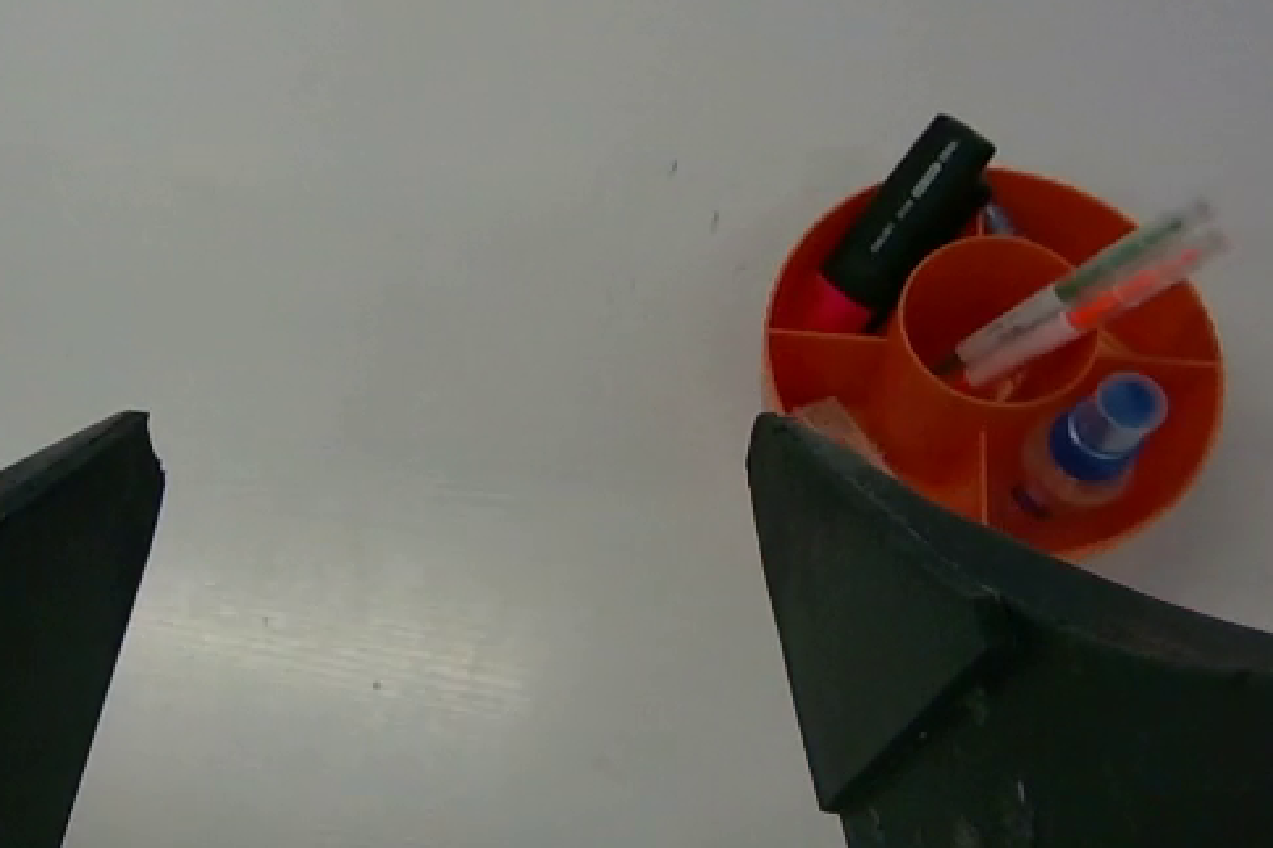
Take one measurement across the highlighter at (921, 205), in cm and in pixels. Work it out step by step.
True size ~ 8.8 cm
Edge pixels: (822, 330), (978, 135)
Apparent size = sqrt((978 - 822)**2 + (330 - 135)**2) = 250 px
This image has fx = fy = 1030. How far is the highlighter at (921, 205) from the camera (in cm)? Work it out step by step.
Distance = focal length * true size / apparent size = 1030 * 8.8 / 250 = 36.3 cm
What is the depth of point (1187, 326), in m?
0.34
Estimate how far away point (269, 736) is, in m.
0.44
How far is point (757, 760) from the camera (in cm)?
39.9
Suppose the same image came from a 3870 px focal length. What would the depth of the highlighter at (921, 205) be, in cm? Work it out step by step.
Distance = focal length * true size / apparent size = 3870 * 8.8 / 250 = 136.2 cm
